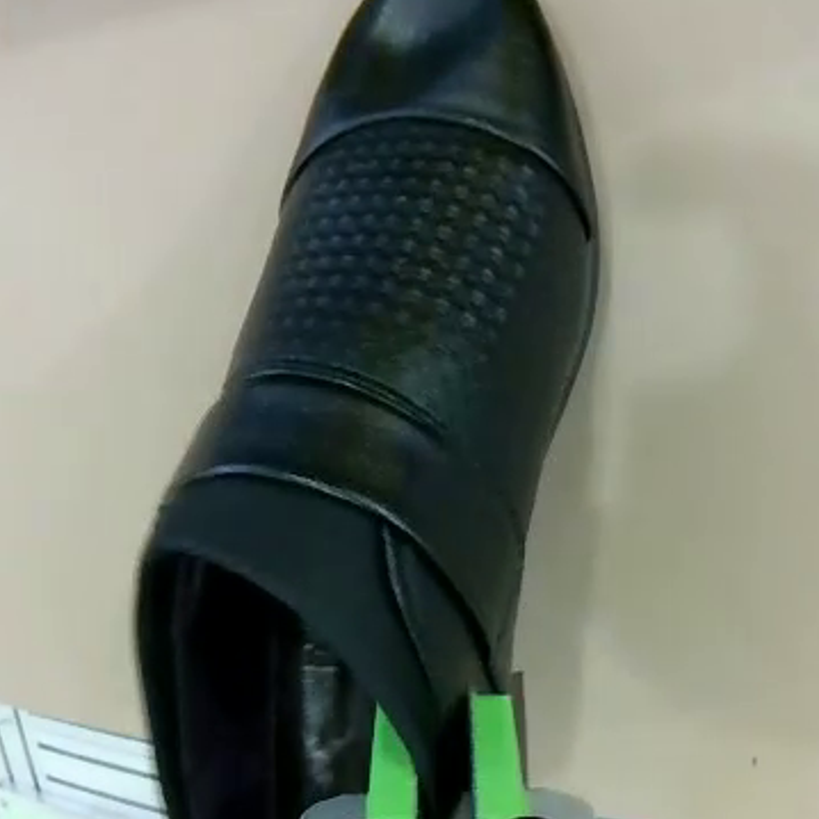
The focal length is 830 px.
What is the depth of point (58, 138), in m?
0.256
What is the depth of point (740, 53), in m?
0.188
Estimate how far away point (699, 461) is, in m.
0.228
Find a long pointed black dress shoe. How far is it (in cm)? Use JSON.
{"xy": [334, 555], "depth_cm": 13.2}
